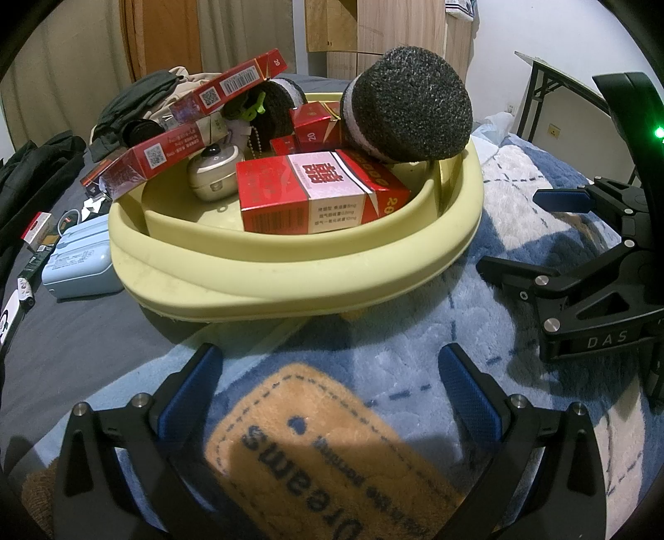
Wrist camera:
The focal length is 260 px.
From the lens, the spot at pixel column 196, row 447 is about 0.077 meters away.
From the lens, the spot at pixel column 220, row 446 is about 0.078 meters away.
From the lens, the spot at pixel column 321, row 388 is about 0.094 meters away.
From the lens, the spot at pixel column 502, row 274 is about 0.115 meters away.
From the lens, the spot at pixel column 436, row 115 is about 0.102 meters away.
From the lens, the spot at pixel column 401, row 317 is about 0.113 meters away.
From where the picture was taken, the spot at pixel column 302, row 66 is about 1.451 meters away.
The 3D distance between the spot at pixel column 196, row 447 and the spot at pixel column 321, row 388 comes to 0.060 meters.
